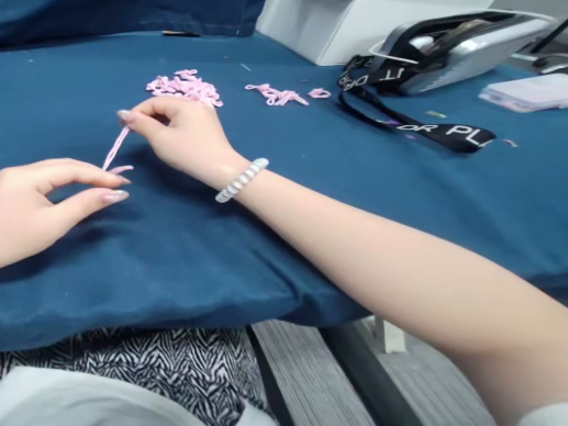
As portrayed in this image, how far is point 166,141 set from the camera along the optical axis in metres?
0.27

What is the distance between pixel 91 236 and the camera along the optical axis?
25.3 centimetres

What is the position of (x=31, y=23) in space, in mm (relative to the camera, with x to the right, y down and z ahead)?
(-381, -433, 442)

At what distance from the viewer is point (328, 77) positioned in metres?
0.61

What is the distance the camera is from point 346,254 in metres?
0.29

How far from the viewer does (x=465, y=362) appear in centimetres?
30.0

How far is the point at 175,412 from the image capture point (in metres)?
0.33

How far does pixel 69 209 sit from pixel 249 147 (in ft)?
0.90

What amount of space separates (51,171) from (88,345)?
0.29 metres

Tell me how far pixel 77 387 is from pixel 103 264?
0.19m

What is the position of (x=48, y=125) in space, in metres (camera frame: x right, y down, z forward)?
(-0.244, -0.129, 0.328)

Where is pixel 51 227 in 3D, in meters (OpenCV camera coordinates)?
(-0.129, 0.018, 0.185)

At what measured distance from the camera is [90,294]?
0.737ft

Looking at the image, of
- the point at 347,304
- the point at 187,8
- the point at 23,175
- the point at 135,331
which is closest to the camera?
the point at 23,175

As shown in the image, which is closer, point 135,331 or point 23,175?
point 23,175

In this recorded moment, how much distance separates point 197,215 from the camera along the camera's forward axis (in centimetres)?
31.0

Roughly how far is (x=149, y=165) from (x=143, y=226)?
0.09m

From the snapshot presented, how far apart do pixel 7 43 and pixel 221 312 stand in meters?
0.66

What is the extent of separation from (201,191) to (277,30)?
1.886 ft

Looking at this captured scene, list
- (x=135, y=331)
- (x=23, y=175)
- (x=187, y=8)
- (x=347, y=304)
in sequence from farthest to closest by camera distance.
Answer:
1. (x=187, y=8)
2. (x=135, y=331)
3. (x=347, y=304)
4. (x=23, y=175)

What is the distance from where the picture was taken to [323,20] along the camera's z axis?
1.973ft
